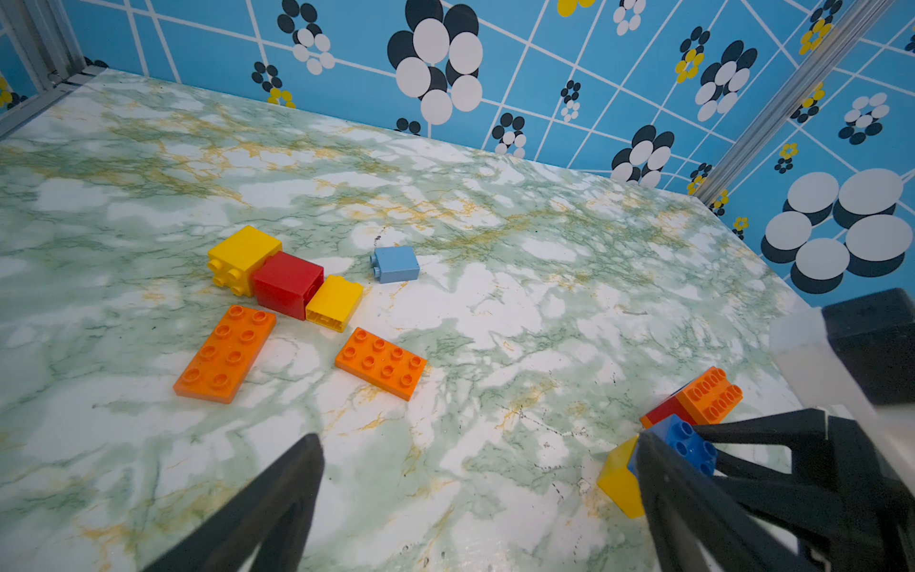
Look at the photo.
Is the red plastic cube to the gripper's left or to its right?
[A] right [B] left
B
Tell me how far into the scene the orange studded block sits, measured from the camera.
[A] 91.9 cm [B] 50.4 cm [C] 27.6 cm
C
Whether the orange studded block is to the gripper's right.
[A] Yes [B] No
A
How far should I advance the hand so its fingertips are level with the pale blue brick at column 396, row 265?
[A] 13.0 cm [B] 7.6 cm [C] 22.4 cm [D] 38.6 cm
C
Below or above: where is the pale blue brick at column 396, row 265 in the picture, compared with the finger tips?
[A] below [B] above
B
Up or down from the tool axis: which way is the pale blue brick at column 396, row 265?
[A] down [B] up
A
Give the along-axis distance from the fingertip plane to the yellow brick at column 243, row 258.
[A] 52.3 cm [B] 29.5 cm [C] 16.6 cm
C
